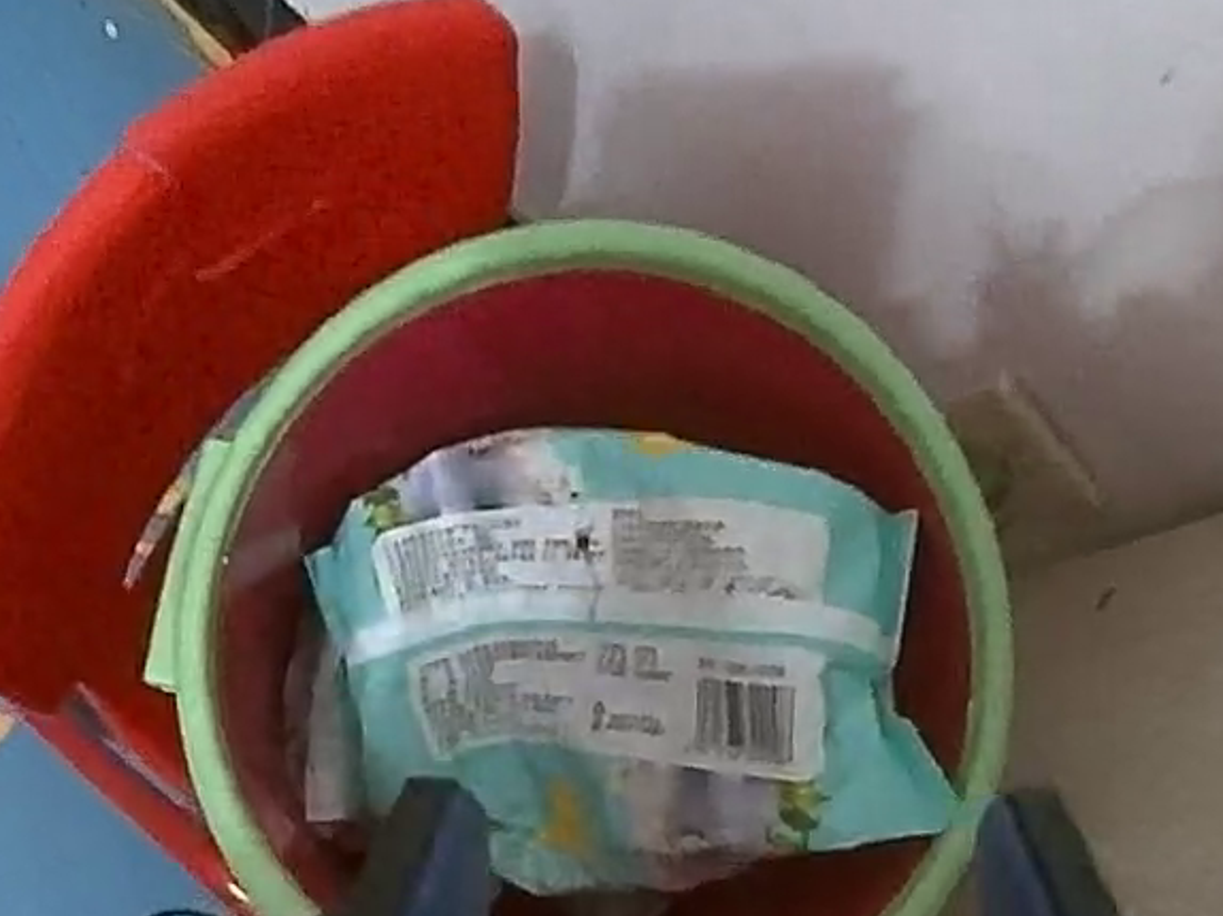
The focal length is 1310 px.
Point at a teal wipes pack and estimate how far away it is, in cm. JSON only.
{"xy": [640, 642], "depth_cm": 40.3}
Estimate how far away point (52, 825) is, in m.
0.713
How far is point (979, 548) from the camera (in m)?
0.389
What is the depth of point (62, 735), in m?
0.652
